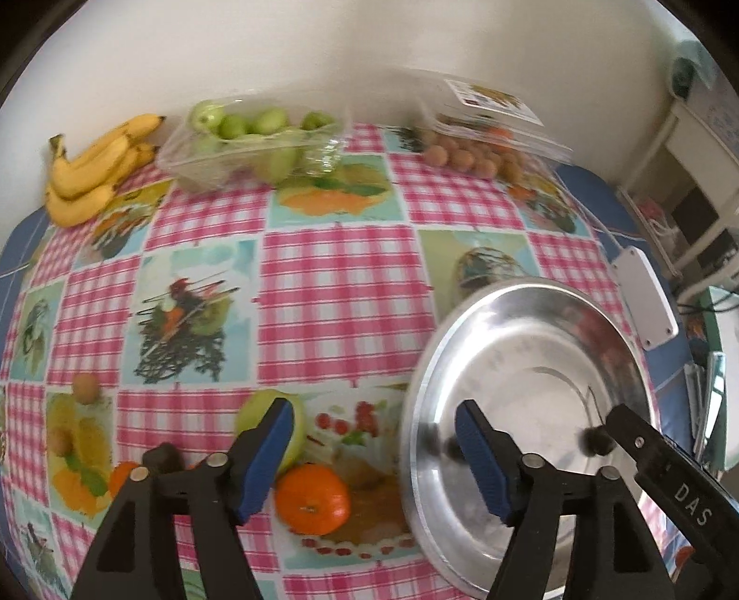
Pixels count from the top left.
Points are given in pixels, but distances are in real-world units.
The Euclidean distance from point (x=499, y=472) to point (x=497, y=149) measures 344 mm.
The Euclidean distance from point (x=389, y=487) to point (x=316, y=209) measures 220 mm.
The Euclidean distance from point (x=330, y=324) to point (x=252, y=478) measures 128 mm.
The z-distance from the camera to point (x=155, y=421) is 145 mm.
Of point (x=497, y=149) and point (x=252, y=478), the one farther from the camera is point (x=497, y=149).
The distance from the camera to point (x=499, y=472) is 69 mm.
